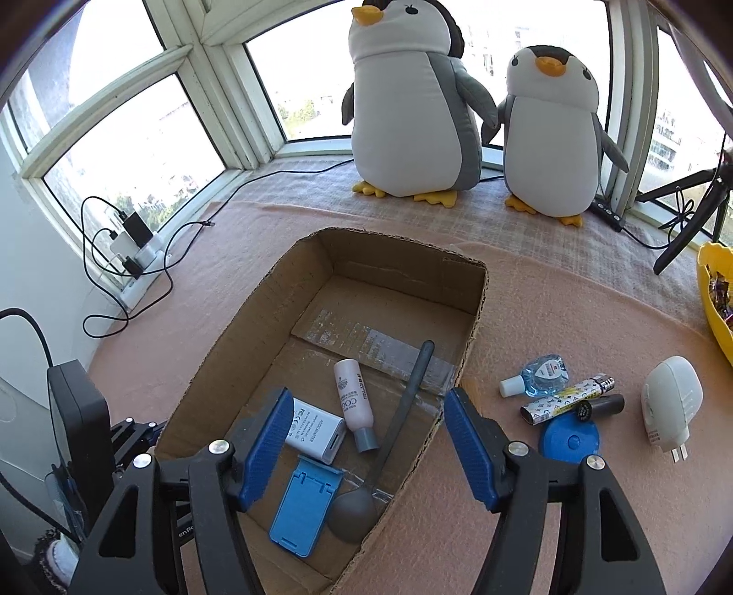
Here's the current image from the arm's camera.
Find the distance between the spot at pixel column 402, row 515 and the camera.
a: 56.0 cm
b: 104.4 cm
c: 30.0 cm
d: 16.1 cm
-> d
Is the spot at pixel column 574, row 326 more than 47 cm from where the picture was taken?
a: Yes
b: No
-> b
Say the depth of the spot at pixel column 582, row 179.
a: 15.3 cm
b: 29.9 cm
c: 21.4 cm
-> c
What depth would a depth sensor at the camera report for the spot at pixel column 389, row 276?
a: 52.1 cm
b: 25.3 cm
-> b
depth of the spot at pixel column 470, row 523
a: 62.4 cm
b: 14.6 cm
c: 30.2 cm
-> b
